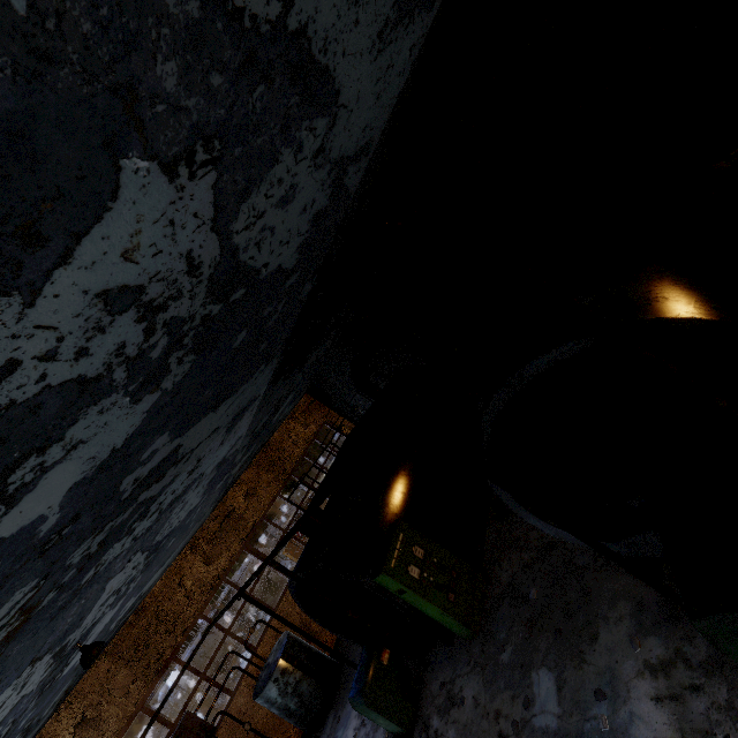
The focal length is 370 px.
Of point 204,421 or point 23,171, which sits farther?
point 204,421

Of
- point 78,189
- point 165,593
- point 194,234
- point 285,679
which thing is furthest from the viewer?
point 165,593

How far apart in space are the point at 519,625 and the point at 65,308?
8418 mm

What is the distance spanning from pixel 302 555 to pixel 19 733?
22.1 feet

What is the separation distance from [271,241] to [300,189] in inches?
26.7

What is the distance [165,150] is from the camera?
2.22 m

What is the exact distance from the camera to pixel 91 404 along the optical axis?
3.09 meters

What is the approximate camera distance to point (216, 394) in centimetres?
609

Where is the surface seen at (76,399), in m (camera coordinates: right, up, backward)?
(-2.28, -0.24, -2.87)

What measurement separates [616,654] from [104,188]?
25.1 ft

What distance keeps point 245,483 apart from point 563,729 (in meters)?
14.4

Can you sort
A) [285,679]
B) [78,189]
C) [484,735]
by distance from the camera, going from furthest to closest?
1. [285,679]
2. [484,735]
3. [78,189]

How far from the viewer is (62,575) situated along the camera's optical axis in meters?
4.78

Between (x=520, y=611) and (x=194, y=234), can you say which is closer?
(x=194, y=234)

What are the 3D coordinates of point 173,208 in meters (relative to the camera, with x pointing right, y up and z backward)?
(-1.36, 1.12, -2.57)

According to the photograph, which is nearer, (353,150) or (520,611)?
(353,150)

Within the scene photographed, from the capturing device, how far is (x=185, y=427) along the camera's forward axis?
5637 millimetres

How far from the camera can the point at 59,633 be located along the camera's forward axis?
6164 mm

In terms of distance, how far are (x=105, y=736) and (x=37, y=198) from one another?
1525 centimetres

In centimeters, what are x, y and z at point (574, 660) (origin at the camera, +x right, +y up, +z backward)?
(314, -444, -562)

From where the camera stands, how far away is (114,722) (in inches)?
418

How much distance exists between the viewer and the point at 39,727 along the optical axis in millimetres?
9516

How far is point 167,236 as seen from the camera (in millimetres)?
2697
